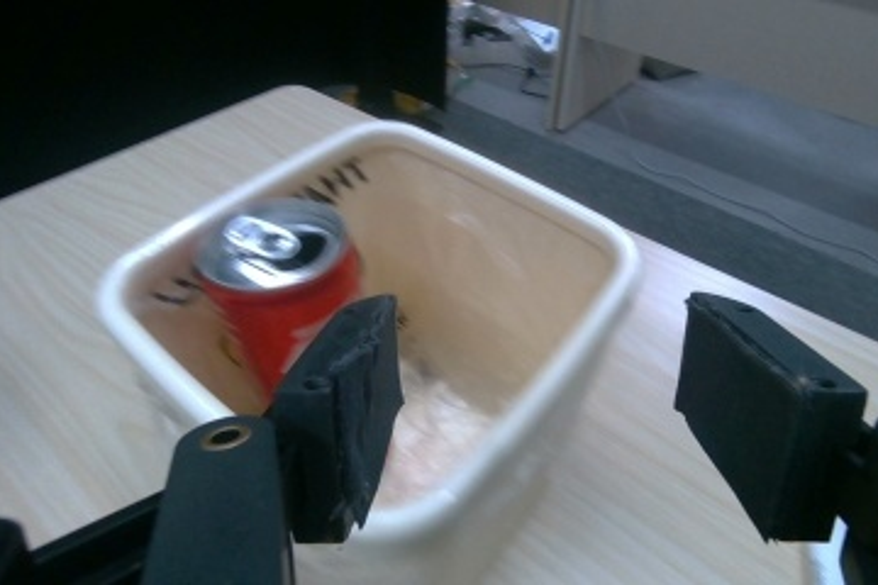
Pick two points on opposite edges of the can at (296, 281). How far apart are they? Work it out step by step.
Real size ≈ 5.2 cm
Endpoints: (227, 321), (354, 249)
Size in the image = √((354 − 227)² + (321 − 249)²) = 146 px
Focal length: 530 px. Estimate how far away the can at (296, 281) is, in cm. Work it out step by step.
Distance from the camera = focal length × real size ÷ size in the image = 530 × 5.2 ÷ 146 = 18.9 cm
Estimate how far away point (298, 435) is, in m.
0.068
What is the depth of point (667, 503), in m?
0.290
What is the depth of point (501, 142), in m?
1.737
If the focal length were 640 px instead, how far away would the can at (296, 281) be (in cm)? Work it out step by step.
Distance from the camera = focal length × real size ÷ size in the image = 640 × 5.2 ÷ 146 = 22.8 cm
